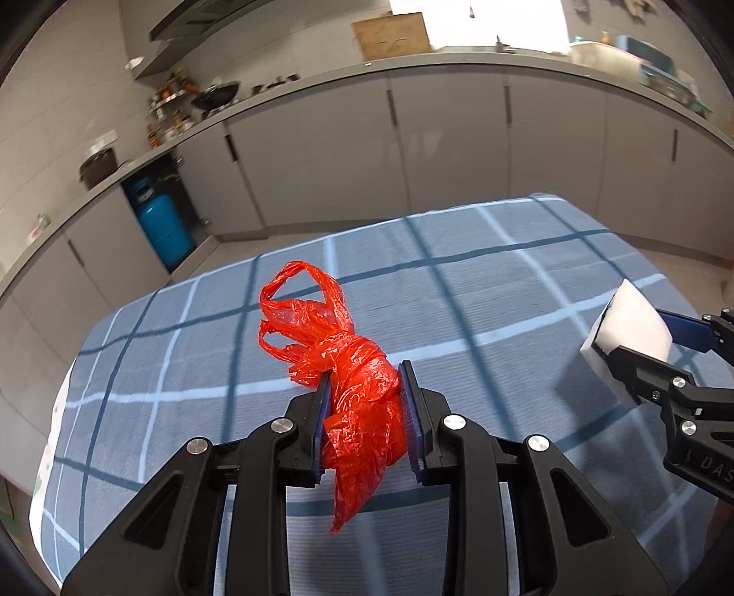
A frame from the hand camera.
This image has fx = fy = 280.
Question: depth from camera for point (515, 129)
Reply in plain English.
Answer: Point (515, 129) lies at roughly 78.8 cm from the camera.

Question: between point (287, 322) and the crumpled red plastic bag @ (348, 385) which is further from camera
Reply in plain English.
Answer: Ranking point (287, 322) and the crumpled red plastic bag @ (348, 385) by depth, the farther comes out as point (287, 322).

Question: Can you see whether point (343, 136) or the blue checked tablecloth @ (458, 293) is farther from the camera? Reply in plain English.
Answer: Comparing how far point (343, 136) and the blue checked tablecloth @ (458, 293) are from the camera, the farther is point (343, 136).

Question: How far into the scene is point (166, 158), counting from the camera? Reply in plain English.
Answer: From the look of it, point (166, 158) is 128.5 cm from the camera.

